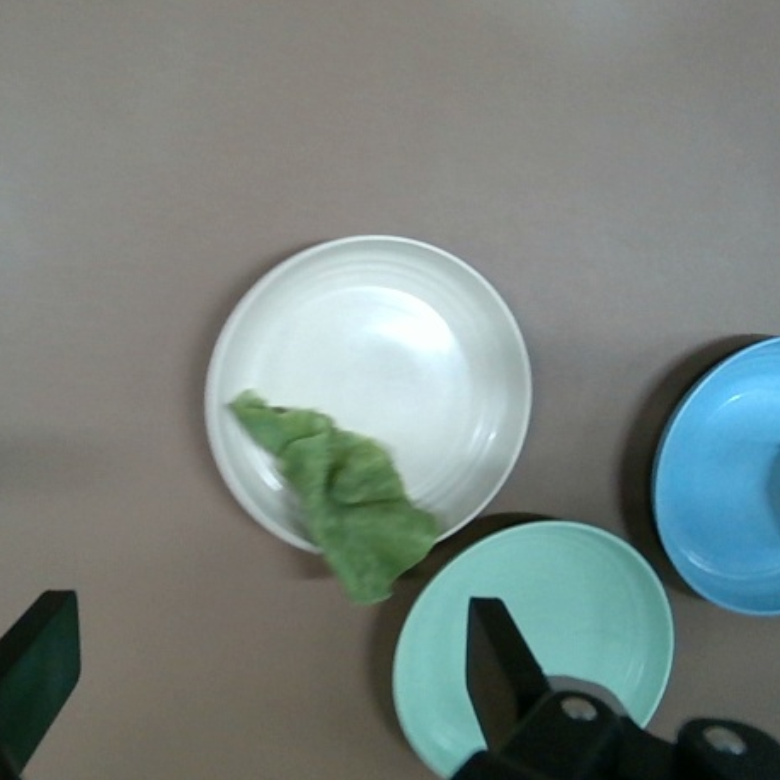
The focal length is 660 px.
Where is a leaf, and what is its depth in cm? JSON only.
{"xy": [339, 493], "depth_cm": 41.0}
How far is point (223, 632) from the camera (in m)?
0.430
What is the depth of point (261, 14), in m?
0.381
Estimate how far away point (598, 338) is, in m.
0.441
